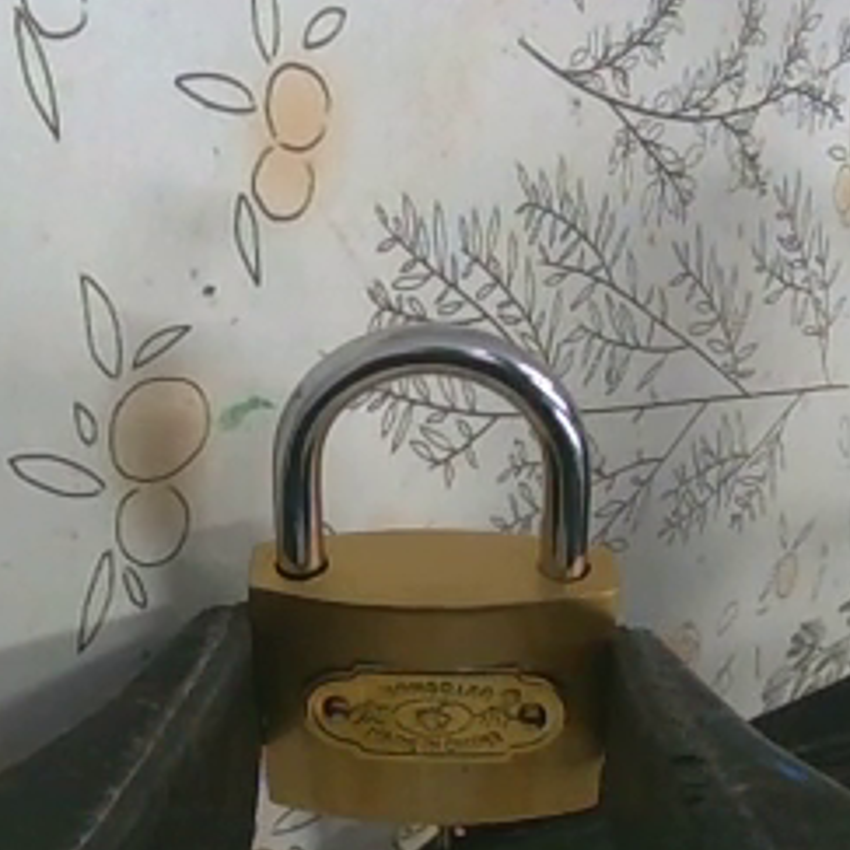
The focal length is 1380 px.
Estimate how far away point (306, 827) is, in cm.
17.0
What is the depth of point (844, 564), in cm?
30.4
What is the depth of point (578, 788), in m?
0.147
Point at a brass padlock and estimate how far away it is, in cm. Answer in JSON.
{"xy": [428, 662], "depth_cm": 13.5}
